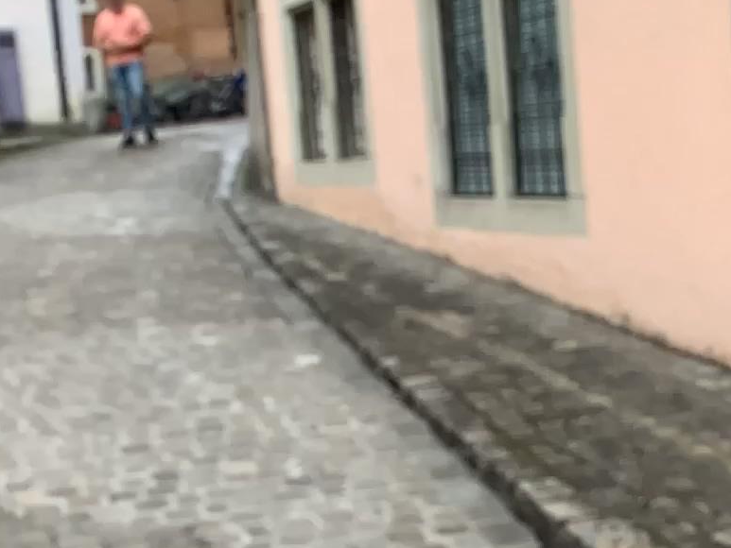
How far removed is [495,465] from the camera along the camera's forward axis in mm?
4008

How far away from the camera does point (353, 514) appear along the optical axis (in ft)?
12.5

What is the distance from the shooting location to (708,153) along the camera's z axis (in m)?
4.73

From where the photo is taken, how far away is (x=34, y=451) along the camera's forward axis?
4.46 metres
